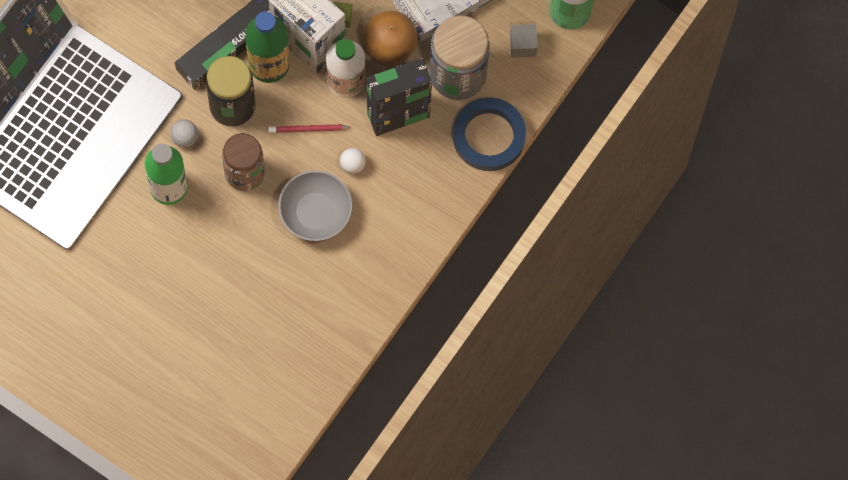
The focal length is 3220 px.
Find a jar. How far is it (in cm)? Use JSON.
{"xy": [243, 162], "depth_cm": 484.2}
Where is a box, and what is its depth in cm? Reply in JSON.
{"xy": [399, 97], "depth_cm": 483.4}
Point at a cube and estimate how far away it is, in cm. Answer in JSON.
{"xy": [523, 40], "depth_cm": 498.1}
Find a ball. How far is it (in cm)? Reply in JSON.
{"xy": [184, 133], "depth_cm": 492.6}
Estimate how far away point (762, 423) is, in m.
5.59
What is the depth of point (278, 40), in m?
4.86
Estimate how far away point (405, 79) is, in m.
4.82
